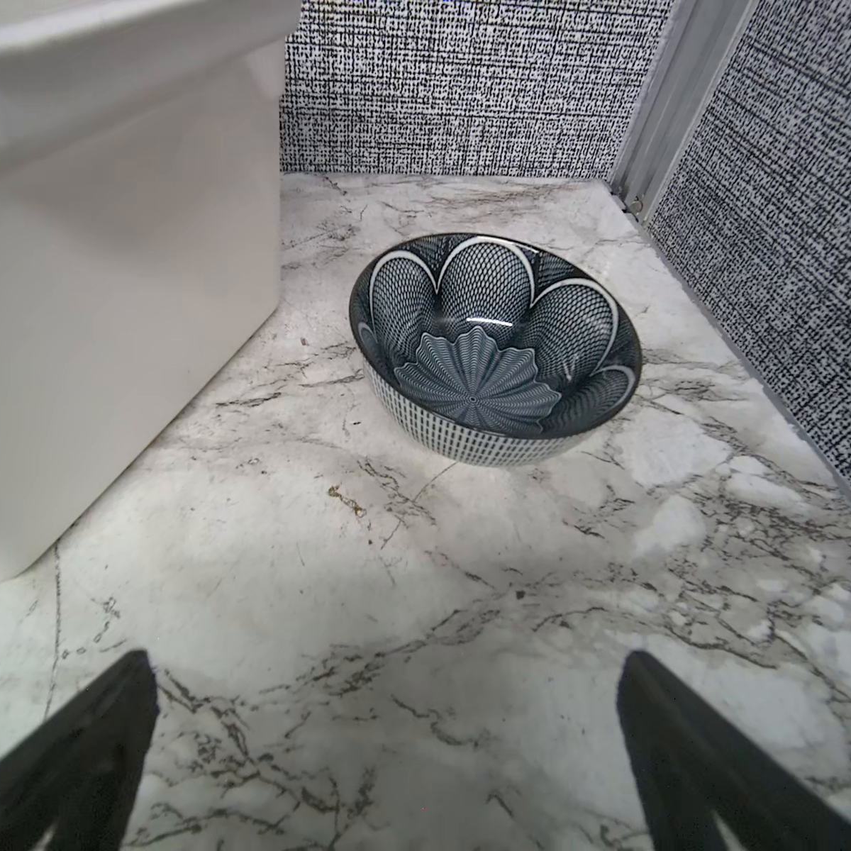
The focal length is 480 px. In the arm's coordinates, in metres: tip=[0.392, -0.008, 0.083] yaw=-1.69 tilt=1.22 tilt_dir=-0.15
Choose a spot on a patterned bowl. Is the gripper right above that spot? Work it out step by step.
Patterned bowl: at (495, 442)
Going straight down, the gripper lands at: (367, 753)
Error right in the picture ≈ 0.037 m
Error up in the picture ≈ 0.069 m
Picture right, in the arm's axes = (cos(yaw), sin(yaw)) = (cos(-1.69), sin(-1.69)) = (-0.119, -0.993)
Picture up, in the arm's axes = (-sin(yaw), cos(yaw)) = (0.993, -0.119)
Move = error right × picture right + error up × picture up = 0.037 × (-0.119, -0.993) + 0.069 × (0.993, -0.119) = (0.064, -0.045) m
Target = tip + move = (0.392, -0.008) + (0.064, -0.045) = (0.456, -0.053) m
Length of the move = √(0.064² + (-0.045)²) = 0.078 m
Lined up (within 0.02 m)? 0.078 ≥ 0.02, so no
